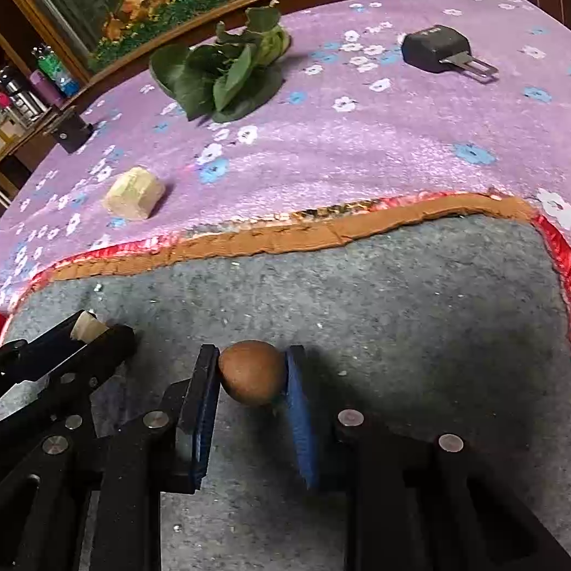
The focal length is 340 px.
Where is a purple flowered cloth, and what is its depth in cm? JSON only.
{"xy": [357, 123], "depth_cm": 20.0}
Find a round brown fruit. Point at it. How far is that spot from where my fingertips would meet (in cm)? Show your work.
Where the fingertips would meet: at (252, 361), depth ~ 12.9 cm
Round brown fruit: at (254, 367), depth ~ 10.4 cm
Forward = object depth - fingertip depth = 10.4 - 12.9 = -2.5 cm
Right of the fingertips ~ 0.1 cm
Down from the fingertips ~ -0.5 cm
Total distance = sqrt(forward**2 + right**2 + down**2) = sqrt((-2.5)**2 + 0.1**2 + (-0.5)**2) = 2.6 cm
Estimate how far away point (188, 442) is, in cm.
6.9
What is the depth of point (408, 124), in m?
0.181
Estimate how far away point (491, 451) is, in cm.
7.6
